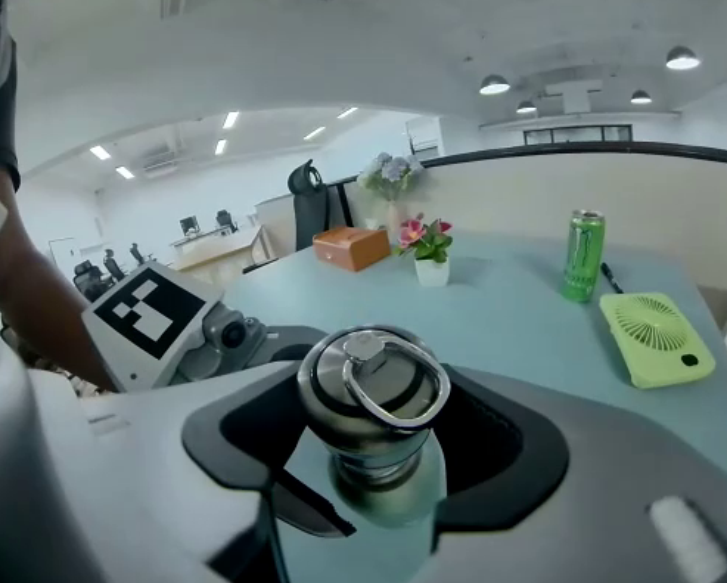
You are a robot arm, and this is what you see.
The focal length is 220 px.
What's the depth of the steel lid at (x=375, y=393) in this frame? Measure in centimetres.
Estimated at 8.4 centimetres.
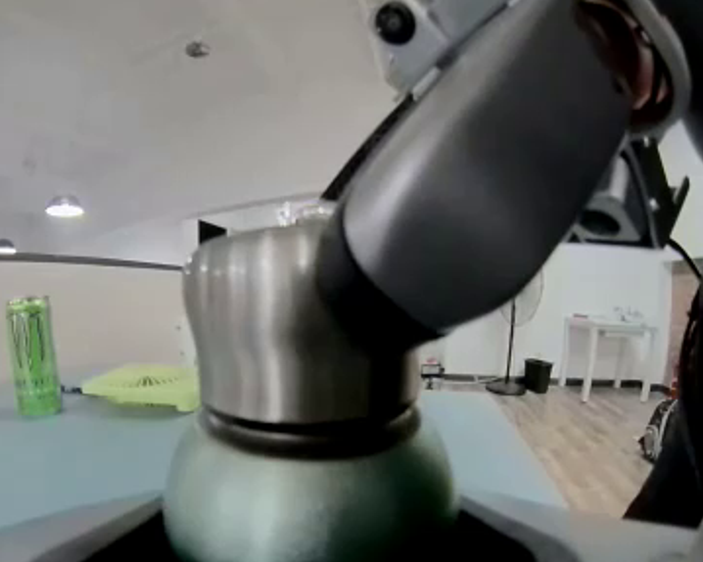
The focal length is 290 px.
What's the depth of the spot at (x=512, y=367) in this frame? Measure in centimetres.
Estimated at 287.7 centimetres.
